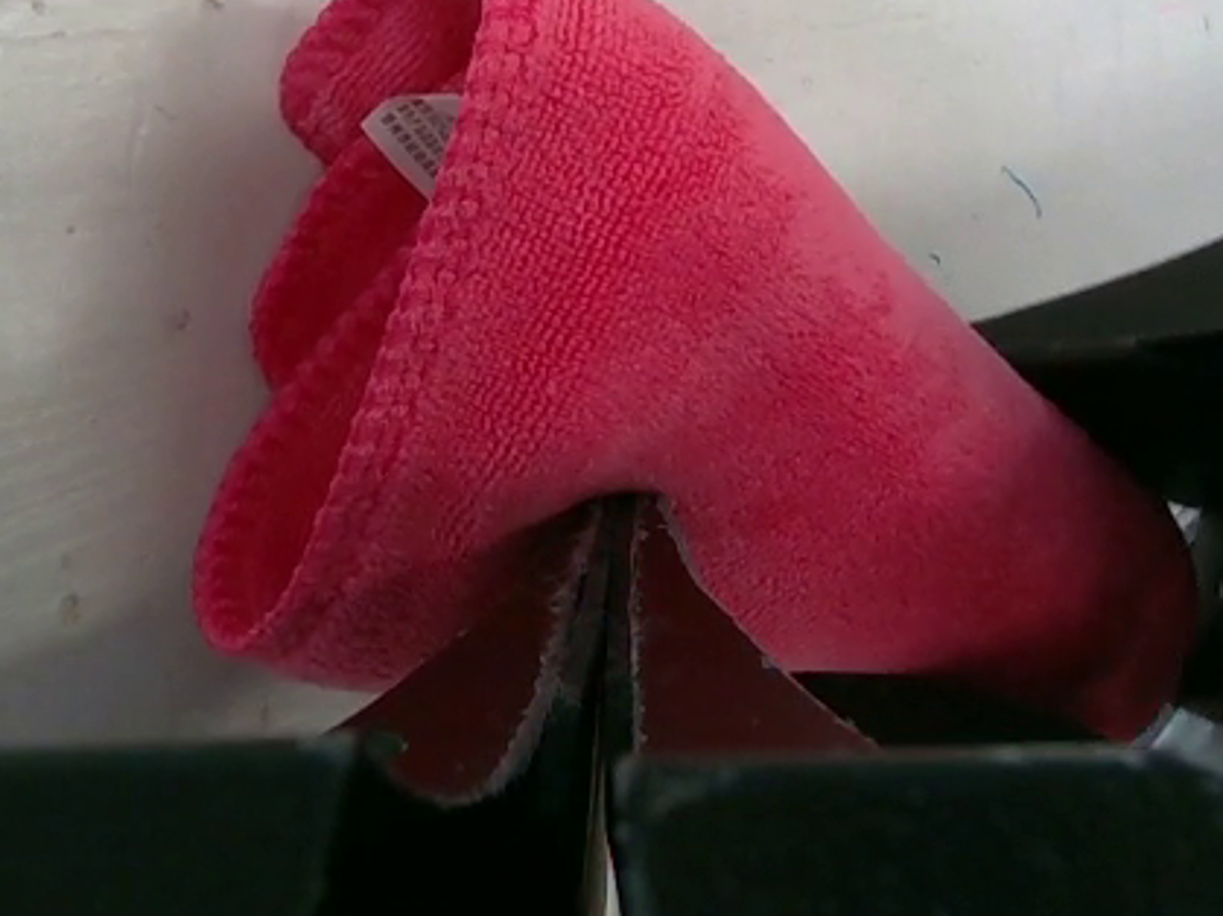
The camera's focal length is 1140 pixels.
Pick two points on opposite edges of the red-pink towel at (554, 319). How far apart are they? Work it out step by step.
True size: about 11.1 cm
Edge pixels: (269, 269), (1051, 406)
Apparent size = sqrt((1051 - 269)^2 + (406 - 269)^2) = 794 px
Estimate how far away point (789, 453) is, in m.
0.140
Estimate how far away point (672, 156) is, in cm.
12.4
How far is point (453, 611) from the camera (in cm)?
12.5
